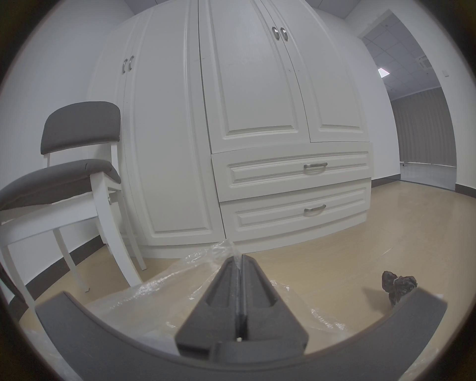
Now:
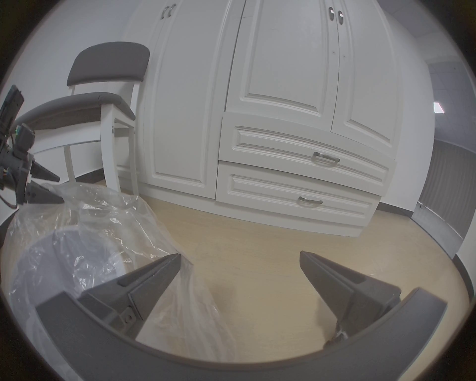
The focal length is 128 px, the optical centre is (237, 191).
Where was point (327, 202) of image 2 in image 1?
[329, 204]
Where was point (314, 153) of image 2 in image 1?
[304, 166]
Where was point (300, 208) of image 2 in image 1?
[308, 219]
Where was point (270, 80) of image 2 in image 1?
[245, 114]
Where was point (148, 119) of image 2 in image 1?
[134, 179]
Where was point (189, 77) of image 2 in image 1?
[166, 128]
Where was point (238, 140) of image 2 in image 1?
[232, 177]
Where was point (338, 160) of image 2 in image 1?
[326, 164]
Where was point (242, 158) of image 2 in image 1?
[241, 193]
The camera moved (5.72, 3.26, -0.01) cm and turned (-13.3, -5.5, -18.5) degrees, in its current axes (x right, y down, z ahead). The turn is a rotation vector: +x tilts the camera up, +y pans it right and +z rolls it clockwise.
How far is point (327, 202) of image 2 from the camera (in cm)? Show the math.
In image 1: (329, 204)
Lens distortion: too large to triangulate
Depth by eye ~ 48.0 cm
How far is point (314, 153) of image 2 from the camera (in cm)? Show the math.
In image 1: (304, 166)
Lens distortion: too large to triangulate
Depth by eye ~ 40.7 cm
